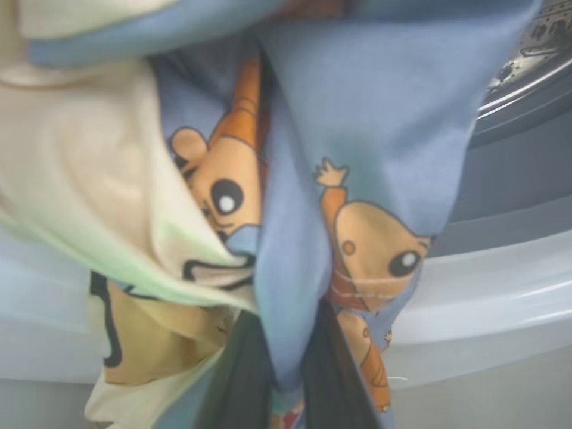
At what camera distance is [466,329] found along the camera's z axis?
0.166 m

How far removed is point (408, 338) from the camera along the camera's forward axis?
17.6cm

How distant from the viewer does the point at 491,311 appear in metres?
0.158

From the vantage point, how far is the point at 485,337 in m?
0.168

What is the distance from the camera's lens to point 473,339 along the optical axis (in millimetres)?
170
